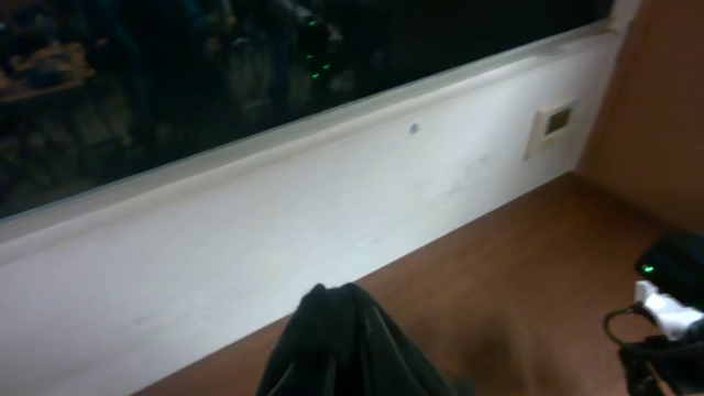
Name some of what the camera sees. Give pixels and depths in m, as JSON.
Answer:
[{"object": "white wall ledge", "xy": [329, 209], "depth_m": 0.639}, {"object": "black fabric", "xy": [347, 351], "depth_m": 0.071}]

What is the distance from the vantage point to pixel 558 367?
0.615 metres

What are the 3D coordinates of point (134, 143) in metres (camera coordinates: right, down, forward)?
(-0.291, -0.074, 0.472)

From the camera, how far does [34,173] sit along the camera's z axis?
43.3 cm

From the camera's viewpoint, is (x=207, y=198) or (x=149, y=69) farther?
(x=207, y=198)

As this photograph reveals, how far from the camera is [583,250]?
0.804 metres

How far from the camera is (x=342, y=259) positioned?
2.404ft

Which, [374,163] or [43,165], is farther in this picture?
[374,163]

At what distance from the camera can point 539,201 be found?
0.936m

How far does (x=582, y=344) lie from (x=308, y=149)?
601 millimetres

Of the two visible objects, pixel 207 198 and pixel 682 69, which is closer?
pixel 207 198

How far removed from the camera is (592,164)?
3.146 ft

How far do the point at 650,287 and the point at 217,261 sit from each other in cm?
62.0

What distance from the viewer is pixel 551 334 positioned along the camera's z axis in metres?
0.662

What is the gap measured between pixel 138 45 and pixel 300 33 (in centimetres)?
20.7

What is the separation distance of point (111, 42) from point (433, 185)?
0.583 metres

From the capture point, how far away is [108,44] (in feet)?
1.331

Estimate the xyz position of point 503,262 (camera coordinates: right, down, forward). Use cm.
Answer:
(33.7, 14.3, 80.0)
